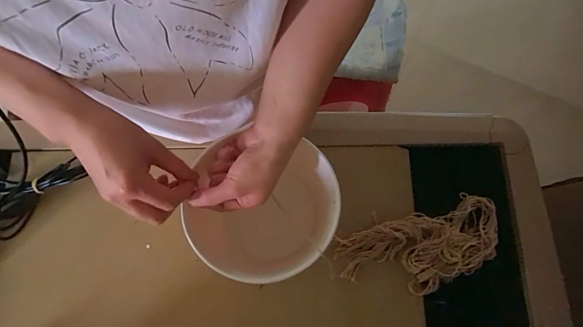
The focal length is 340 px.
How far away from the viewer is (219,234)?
0.444 meters

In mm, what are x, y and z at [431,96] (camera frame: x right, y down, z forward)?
(700, -337, 1678)

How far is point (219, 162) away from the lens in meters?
0.362

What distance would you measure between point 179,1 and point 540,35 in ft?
4.966

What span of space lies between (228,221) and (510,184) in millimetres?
400

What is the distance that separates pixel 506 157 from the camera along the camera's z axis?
484 mm

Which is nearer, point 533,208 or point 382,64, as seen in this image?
point 533,208

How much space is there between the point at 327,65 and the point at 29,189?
0.450 m

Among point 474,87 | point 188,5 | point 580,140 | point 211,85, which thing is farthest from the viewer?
point 474,87

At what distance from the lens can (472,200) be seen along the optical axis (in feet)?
1.553

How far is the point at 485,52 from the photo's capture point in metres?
1.471

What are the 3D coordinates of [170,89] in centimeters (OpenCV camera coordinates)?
(-12.3, -7.5, 34.1)

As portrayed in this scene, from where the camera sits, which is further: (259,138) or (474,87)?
(474,87)

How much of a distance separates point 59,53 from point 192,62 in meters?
0.104

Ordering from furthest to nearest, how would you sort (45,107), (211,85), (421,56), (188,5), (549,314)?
1. (421,56)
2. (549,314)
3. (211,85)
4. (45,107)
5. (188,5)

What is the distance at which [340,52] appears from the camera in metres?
0.325

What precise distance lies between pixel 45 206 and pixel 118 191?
29.8cm

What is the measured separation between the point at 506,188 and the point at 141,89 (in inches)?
19.32

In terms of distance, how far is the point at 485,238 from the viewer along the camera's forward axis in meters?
0.453

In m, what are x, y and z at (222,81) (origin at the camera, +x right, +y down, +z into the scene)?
(-0.071, -0.085, 0.345)

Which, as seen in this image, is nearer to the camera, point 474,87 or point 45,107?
point 45,107

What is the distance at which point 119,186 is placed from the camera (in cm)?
28.3

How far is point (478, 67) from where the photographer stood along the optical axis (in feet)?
4.879
